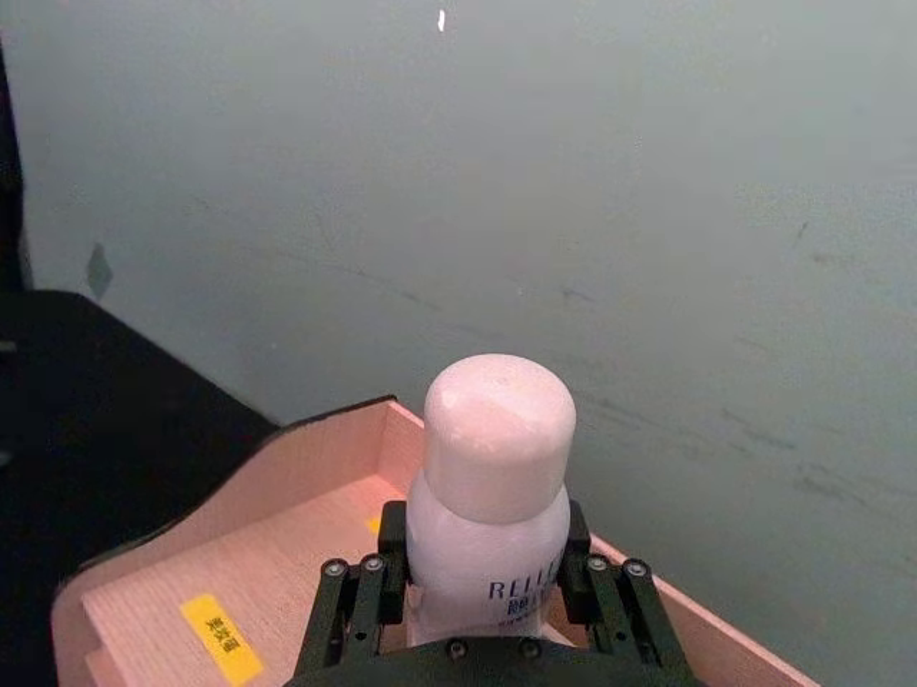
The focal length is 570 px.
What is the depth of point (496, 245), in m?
0.369
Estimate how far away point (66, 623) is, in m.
0.249
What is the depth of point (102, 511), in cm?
40.7
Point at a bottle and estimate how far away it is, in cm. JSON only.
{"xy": [489, 501], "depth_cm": 12.3}
